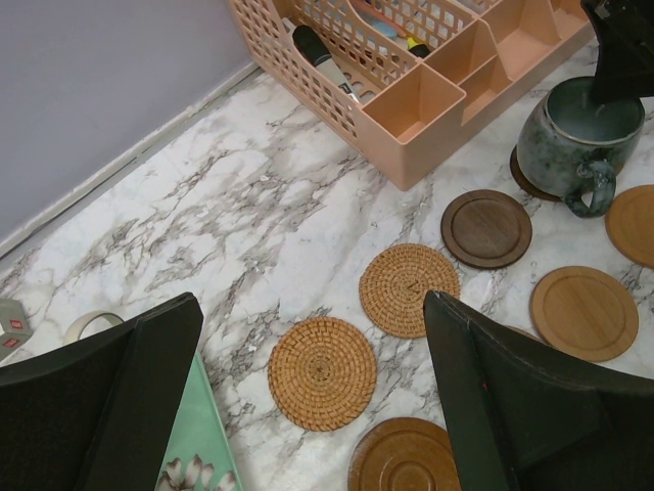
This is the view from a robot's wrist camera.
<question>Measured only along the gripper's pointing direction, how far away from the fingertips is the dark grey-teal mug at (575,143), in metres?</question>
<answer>0.20 metres.</answer>
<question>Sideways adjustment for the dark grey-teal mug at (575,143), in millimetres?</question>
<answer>Right by 216 millimetres.</answer>
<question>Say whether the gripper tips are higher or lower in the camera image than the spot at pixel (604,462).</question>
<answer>Higher.</answer>
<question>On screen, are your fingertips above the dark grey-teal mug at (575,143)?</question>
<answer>No.</answer>
